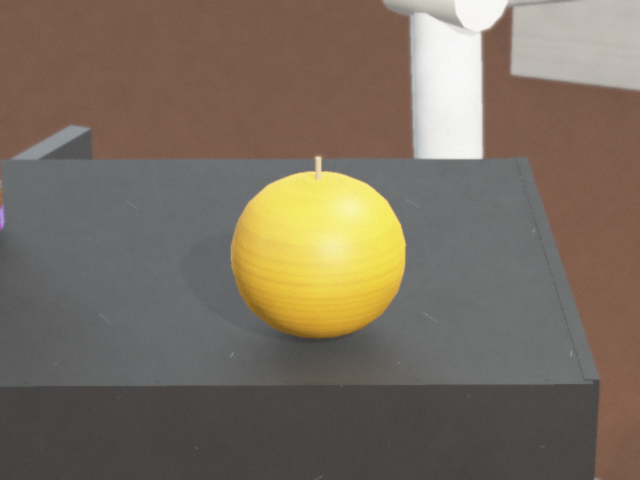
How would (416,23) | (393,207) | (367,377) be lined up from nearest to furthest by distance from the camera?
(367,377)
(393,207)
(416,23)

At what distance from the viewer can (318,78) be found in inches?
182.64

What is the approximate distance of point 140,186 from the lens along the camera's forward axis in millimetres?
1074

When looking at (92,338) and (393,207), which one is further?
(393,207)

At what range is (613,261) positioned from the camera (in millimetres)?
3569

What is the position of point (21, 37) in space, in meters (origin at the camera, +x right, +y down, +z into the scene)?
(-0.758, -0.514, 4.973)

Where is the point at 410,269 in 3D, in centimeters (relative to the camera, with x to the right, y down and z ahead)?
(4.5, 1.5, 96.3)

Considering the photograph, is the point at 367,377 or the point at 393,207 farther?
the point at 393,207

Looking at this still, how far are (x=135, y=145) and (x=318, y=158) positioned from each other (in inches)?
131.57

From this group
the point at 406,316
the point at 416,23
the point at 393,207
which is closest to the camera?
the point at 406,316

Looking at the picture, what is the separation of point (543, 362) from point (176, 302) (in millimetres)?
179

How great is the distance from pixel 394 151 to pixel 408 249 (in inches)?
124.57

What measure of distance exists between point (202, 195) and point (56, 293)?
149mm

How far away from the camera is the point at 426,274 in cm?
95.7

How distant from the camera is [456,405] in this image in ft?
2.774

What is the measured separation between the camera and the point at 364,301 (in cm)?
85.7

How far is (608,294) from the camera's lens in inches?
134.92

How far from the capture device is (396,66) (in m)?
4.732

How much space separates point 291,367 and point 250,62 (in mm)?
3939

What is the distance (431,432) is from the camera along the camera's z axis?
85.0cm

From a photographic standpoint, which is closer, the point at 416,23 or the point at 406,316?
the point at 406,316

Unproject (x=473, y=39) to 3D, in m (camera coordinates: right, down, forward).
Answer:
(0.106, -0.139, 1.358)

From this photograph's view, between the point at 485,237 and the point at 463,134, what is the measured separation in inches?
15.14
